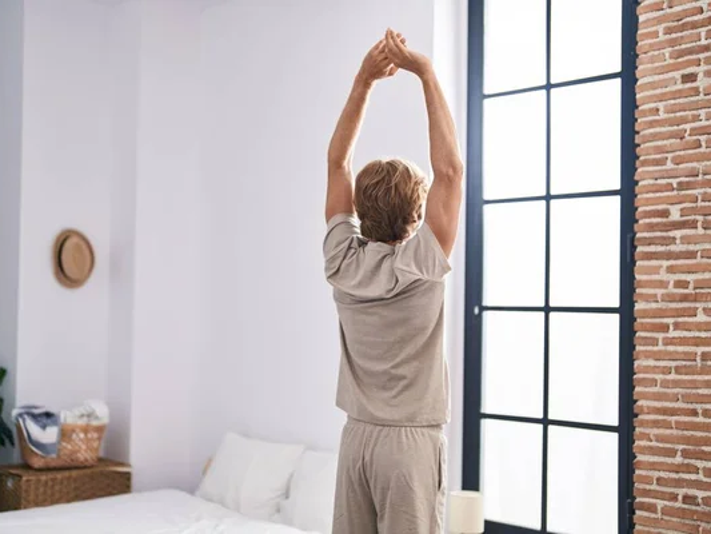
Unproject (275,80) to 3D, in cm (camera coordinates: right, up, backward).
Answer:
(-42, 98, -483)

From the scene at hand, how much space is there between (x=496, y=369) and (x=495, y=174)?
0.88 m

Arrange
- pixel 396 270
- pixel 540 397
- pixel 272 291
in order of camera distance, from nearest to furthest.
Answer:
pixel 396 270 → pixel 540 397 → pixel 272 291

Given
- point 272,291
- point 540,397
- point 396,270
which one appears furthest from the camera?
point 272,291

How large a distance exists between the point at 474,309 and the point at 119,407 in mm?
2140

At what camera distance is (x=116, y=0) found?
5.22m

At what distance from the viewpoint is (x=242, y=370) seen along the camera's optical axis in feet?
16.2

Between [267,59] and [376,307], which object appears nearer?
[376,307]

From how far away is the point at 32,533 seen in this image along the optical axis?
3707 millimetres

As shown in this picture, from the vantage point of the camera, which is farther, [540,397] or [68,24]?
[68,24]

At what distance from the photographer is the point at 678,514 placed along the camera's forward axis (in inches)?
131

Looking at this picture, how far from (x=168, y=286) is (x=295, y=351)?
0.96 metres

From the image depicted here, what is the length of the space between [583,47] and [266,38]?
5.85 ft

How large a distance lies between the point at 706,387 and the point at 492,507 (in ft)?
3.93

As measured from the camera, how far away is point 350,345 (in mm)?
2174

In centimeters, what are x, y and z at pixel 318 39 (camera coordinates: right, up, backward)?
(-19, 114, -460)

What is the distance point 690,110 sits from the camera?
338cm

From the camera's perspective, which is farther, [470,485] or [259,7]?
[259,7]

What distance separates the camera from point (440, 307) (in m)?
2.08

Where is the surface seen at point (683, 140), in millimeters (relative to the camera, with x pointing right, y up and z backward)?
(1204, 463, -3388)

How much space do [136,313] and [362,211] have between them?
122 inches

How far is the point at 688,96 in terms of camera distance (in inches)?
133

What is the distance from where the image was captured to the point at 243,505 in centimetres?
433
